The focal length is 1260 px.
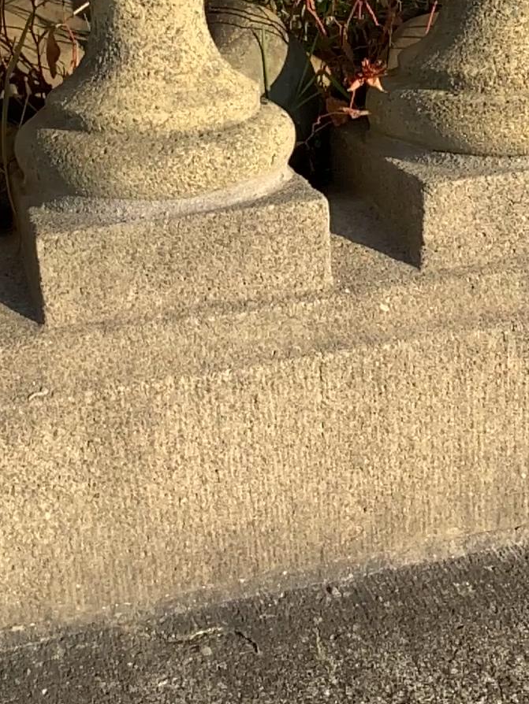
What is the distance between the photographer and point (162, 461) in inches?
31.6

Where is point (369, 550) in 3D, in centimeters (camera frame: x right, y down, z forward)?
(7, 13, 88)

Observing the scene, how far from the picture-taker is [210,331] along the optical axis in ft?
2.61

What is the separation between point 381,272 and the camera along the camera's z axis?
0.83 meters

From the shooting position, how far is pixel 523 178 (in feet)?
2.76

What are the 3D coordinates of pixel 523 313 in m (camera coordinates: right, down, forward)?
(0.17, -0.03, 0.85)

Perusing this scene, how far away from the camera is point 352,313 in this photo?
816 millimetres

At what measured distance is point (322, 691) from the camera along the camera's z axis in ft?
2.57

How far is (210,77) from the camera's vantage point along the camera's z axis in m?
0.80

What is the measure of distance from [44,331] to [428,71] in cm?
33

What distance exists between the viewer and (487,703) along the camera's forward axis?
773 mm

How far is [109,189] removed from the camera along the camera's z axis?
775 mm

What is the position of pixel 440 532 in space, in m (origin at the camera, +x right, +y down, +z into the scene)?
(0.12, 0.12, 0.89)
